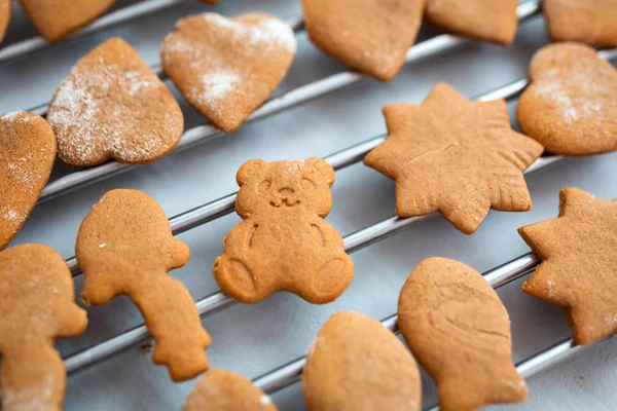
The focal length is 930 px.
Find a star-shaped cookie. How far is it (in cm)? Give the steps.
Location: (455, 157)
Edges: (385, 141), (522, 178)
Apparent span = sqrt((522 - 385)^2 + (178 - 141)^2) = 142 px
Real span ≈ 5.6 cm
Distance = focal length * real span / apparent span = 930 * 5.6 / 142 = 36.7 cm
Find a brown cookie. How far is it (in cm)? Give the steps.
Location: (143, 276)
Edges: (100, 200), (198, 373)
Apparent span = sqrt((198 - 100)^2 + (373 - 200)^2) = 199 px
Real span ≈ 7.1 cm
Distance = focal length * real span / apparent span = 930 * 7.1 / 199 = 33.2 cm
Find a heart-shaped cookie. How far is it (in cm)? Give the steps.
Location: (114, 110)
Edges: (51, 100), (183, 120)
Apparent span = sqrt((183 - 51)^2 + (120 - 100)^2) = 134 px
Real span ≈ 5.2 cm
Distance = focal length * real span / apparent span = 930 * 5.2 / 134 = 36.1 cm
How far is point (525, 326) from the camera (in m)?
0.357
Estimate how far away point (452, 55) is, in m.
0.423
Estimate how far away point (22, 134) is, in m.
0.356
